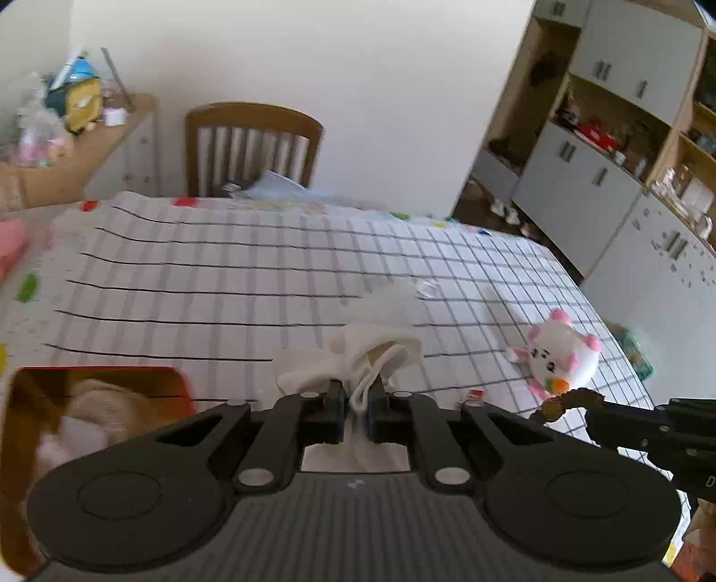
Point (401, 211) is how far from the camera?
Approximately 1.45m
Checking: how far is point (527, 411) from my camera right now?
Approximately 0.36m
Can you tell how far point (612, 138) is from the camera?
Approximately 1.64m
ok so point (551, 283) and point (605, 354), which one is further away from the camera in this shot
Point (551, 283)
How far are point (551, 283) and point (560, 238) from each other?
Approximately 1.93m
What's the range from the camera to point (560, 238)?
Approximately 2.12m
